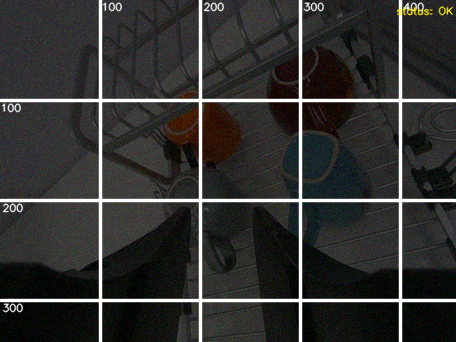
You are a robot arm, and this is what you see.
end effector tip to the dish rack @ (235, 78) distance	6 in
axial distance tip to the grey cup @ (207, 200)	4 in
